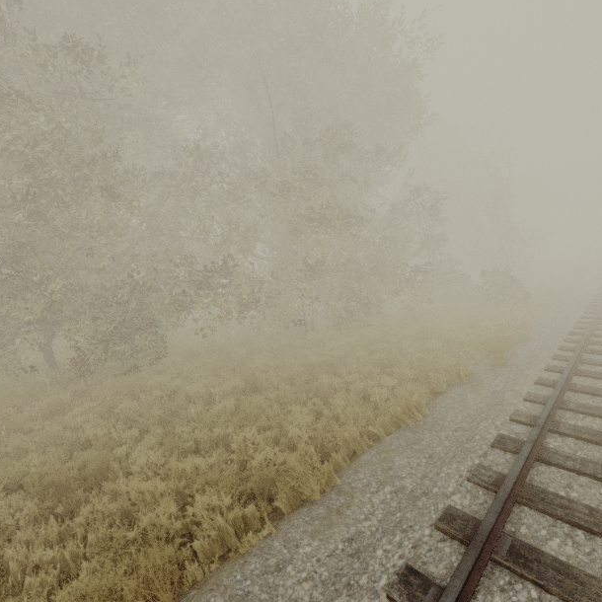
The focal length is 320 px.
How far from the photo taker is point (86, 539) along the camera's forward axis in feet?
14.2

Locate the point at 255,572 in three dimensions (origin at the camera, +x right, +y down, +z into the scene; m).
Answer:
(-0.48, 2.88, 3.33)

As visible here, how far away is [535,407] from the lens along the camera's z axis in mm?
5875

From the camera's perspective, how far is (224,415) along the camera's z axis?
24.1 feet

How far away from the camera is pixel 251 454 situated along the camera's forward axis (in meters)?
5.93

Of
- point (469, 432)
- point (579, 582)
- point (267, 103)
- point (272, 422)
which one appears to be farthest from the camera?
point (267, 103)

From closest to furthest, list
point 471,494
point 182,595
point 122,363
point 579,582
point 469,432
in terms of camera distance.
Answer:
point 579,582 → point 182,595 → point 471,494 → point 469,432 → point 122,363

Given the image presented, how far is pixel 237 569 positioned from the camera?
3.41 meters

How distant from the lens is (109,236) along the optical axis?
9729mm

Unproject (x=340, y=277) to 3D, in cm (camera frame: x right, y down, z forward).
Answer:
(210, -120, 1639)

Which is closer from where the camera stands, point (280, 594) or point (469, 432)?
point (280, 594)

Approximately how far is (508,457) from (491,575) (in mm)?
2056

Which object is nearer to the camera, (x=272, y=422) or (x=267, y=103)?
(x=272, y=422)

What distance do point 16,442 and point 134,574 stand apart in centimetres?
530

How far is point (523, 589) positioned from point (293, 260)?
11.6m

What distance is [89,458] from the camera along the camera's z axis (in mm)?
6033

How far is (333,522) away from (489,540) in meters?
1.71

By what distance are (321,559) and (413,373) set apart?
6182 millimetres

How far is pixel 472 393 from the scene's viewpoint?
6.99 metres

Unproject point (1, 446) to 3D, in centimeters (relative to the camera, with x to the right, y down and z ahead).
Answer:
(-639, 311, 682)

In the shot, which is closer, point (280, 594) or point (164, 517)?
point (280, 594)

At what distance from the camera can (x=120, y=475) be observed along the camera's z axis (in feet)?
18.2
